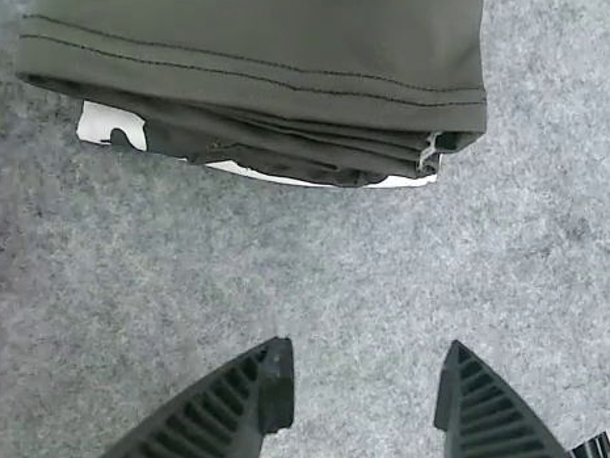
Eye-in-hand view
Operator: Report the depth value at the dark olive shirt at pixel (270, 24).
(A) 201 mm
(B) 308 mm
Robot: A
Operator: please estimate depth for the spot at pixel (424, 223)
(A) 261 mm
(B) 476 mm
Robot: A
Operator: Depth reading at the spot at pixel (449, 183)?
(A) 575 mm
(B) 263 mm
Robot: B
